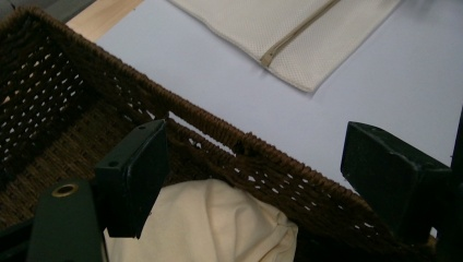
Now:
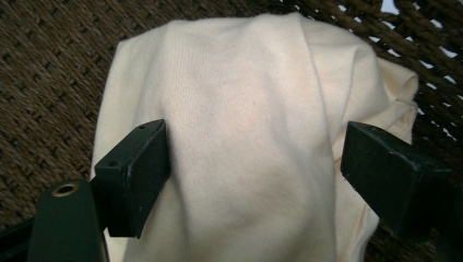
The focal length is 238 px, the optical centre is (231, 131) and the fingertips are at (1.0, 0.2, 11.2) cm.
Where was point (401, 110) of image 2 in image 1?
[283, 231]
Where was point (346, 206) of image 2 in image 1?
out of view
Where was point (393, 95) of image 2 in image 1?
[274, 222]
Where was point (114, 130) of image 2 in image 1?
out of view
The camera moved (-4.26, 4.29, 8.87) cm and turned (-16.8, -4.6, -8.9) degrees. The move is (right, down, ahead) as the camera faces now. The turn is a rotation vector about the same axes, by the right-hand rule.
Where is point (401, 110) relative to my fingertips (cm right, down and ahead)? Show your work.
Match in image 1: (283, 231)
Lens distortion: small
Corrected for the turn = (283, 231) rotated by (16.8, 4.6, 8.9) degrees = (288, 165)
Parallax in x = 288 − 401 = -113 px
Pixels from centre = 288 − 231 = 57 px
Depth = (focal length × move right − pixels from centre × move ahead) / parallax = (238 × (-4.26) − 57 × 8.87) / (-113) = (-1013.88 − 505.59) / (-113) = -1519.47 / (-113) = 13.4 cm
Right of the camera = (x − centre x) × depth / focal length = (401 − 231) × 13.4 / 238 = 9.6 cm
Down from the camera = (y − centre y) × depth / focal length = (110 − 131) × 13.4 / 238 = -1.2 cm
Offset = (right, down, depth) − fingertips = (9.6, -1.2, 13.4) − (1.0, 0.2, 11.2) = (8.6, -1.4, 2.2) cm
Between the fingers? no
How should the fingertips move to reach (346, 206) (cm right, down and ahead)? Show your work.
Match in image 1: out of view, so can't triangulate
Depth ≈ 12.1 cm
Right of the camera = (x − centre x) × depth / focal length = (346 − 231) × 12.1 / 238 = 5.8 cm
Down from the camera = (y − centre y) × depth / focal length = (206 − 131) × 12.1 / 238 = 3.8 cm
Offset = (right, down, depth) − fingertips = (5.8, 3.8, 12.1) − (1.0, 0.2, 11.2) = (4.8, 3.6, 0.9) cm
Between the fingers? no
